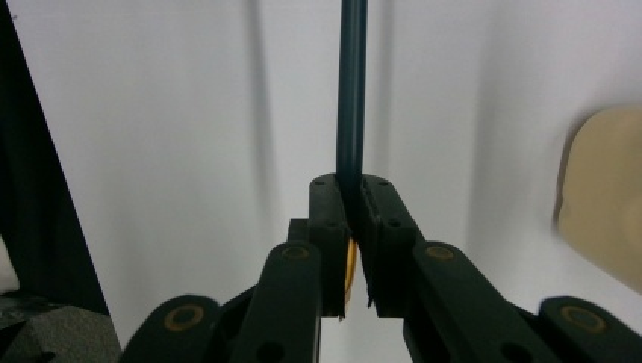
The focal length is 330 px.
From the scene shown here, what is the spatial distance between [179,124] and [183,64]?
0.097 feet

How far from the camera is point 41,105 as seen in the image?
0.16 m

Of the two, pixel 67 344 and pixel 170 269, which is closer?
pixel 170 269

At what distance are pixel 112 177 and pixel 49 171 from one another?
91mm

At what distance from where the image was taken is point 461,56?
165 mm

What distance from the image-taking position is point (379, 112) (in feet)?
0.56

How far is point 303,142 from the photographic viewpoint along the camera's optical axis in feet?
0.57

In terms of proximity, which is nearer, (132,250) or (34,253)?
(132,250)

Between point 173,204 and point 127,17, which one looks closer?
point 127,17

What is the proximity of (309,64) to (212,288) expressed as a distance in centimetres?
14.0

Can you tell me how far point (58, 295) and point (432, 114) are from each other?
0.33 metres

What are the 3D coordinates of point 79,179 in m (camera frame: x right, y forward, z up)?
(-0.127, 0.172, 0.001)

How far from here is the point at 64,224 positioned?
0.24 meters

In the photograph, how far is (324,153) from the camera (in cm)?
17.6

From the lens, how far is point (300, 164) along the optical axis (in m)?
0.18

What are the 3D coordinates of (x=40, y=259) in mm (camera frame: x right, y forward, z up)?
(-220, 257, -62)

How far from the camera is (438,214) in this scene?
0.625 ft

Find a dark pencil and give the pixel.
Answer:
(350,91)
